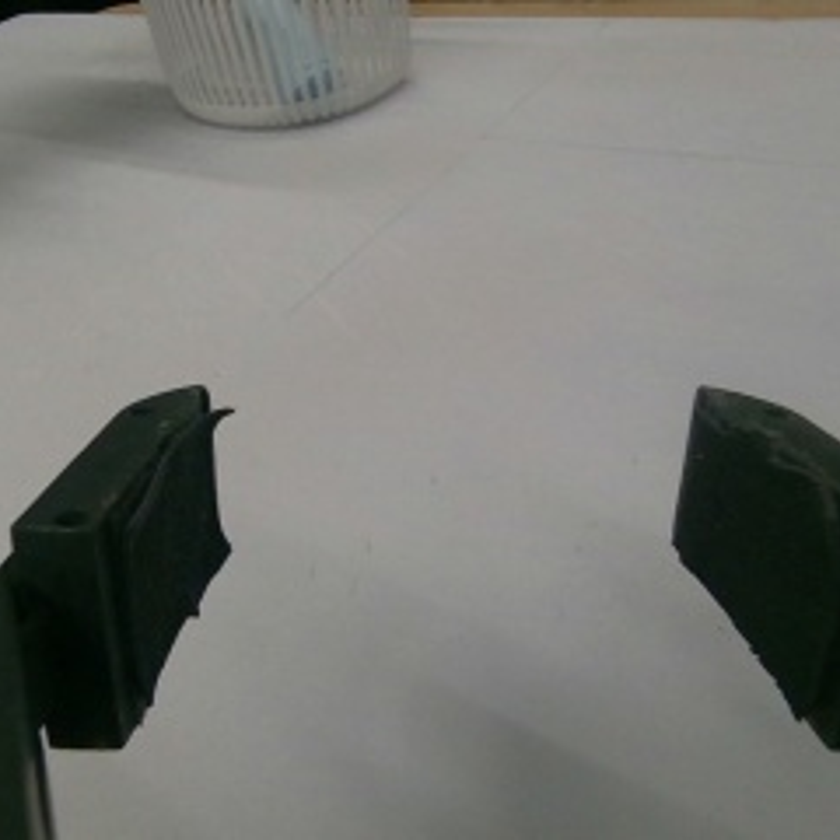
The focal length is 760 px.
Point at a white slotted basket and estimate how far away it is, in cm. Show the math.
Pixel: (271, 61)
Edge pixels: (162, 63), (407, 63)
Size in pixels = 407 − 162 = 245 px
True size ≈ 11.5 cm
Distance from the camera = focal length × true size ÷ size in pixels = 760 × 11.5 ÷ 245 = 35.7 cm
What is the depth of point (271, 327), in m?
0.23
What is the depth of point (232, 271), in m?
0.26
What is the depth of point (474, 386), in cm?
20.2
